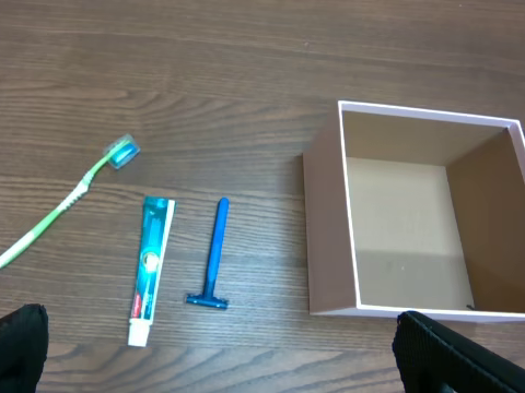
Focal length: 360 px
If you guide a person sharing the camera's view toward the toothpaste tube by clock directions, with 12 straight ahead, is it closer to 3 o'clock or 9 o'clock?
9 o'clock.

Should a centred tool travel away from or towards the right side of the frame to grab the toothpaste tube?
Away from.

